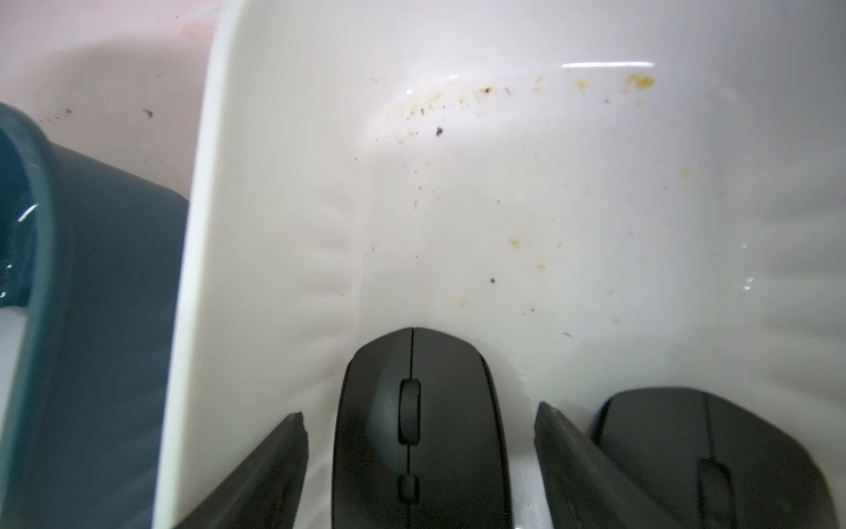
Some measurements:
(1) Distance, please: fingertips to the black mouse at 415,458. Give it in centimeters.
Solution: 0.8cm
